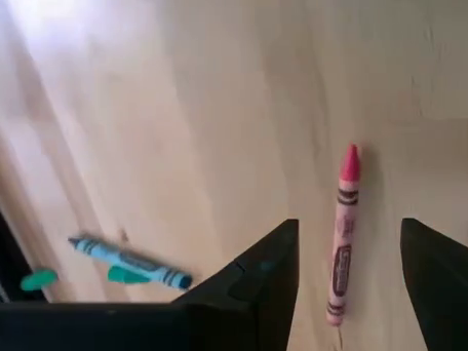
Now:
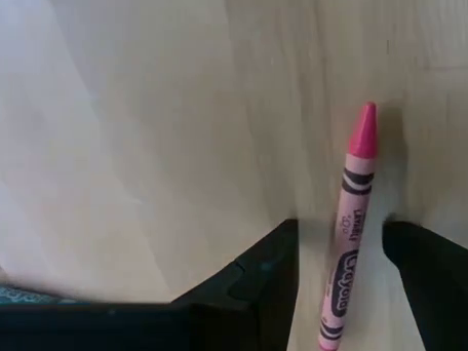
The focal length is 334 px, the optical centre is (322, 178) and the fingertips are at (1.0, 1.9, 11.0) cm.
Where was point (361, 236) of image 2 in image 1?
[351, 234]
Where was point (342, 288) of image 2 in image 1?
[339, 274]
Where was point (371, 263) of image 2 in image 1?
[364, 253]
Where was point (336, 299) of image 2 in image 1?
[335, 282]
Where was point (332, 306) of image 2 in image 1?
[333, 288]
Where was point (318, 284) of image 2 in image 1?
[325, 266]
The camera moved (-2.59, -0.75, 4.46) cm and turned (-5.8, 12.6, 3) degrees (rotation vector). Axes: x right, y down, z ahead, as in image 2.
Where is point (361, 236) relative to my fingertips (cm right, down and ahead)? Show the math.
In image 1: (351, 234)
Lens distortion: small
Corrected for the turn = (351, 234) rotated by (5.8, -12.6, -3) degrees = (279, 200)
Parallax in x = 279 − 361 = -82 px
Pixels from centre = 279 − 322 = -43 px
Depth = (focal length × move right − pixels from centre × move ahead) ÷ parallax = (334 × (-2.59) − (-43) × 4.46) ÷ (-82) = (-865.06 − (-191.78)) ÷ (-82) = -673.28 ÷ (-82) = 8.2 cm
Right of the camera = (x − centre x) × depth ÷ focal length = (361 − 322) × 8.2 ÷ 334 = 1.0 cm
Down from the camera = (y − centre y) × depth ÷ focal length = (236 − 178) × 8.2 ÷ 334 = 1.4 cm
Offset = (right, down, depth) − fingertips = (1.0, 1.4, 8.2) − (1.0, 1.9, 11.0) = (0.0, -0.5, -2.8) cm
Would closing now pinch that exact spot? maybe
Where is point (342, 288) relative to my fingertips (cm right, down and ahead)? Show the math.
In image 1: (339, 274)
Lens distortion: small
Corrected for the turn = (339, 274) rotated by (5.8, -12.6, -3) degrees = (270, 240)
Parallax in x = 270 − 342 = -72 px
Pixels from centre = 270 − 322 = -52 px
Depth = (focal length × move right − pixels from centre × move ahead) ÷ parallax = (334 × (-2.59) − (-52) × 4.46) ÷ (-72) = (-865.06 − (-231.92)) ÷ (-72) = -633.14 ÷ (-72) = 8.8 cm
Right of the camera = (x − centre x) × depth ÷ focal length = (342 − 322) × 8.8 ÷ 334 = 0.5 cm
Down from the camera = (y − centre y) × depth ÷ focal length = (288 − 178) × 8.8 ÷ 334 = 2.9 cm
Offset = (right, down, depth) − fingertips = (0.5, 2.9, 8.8) − (1.0, 1.9, 11.0) = (-0.5, 1.0, -2.2) cm
Would closing now pinch that exact spot? yes
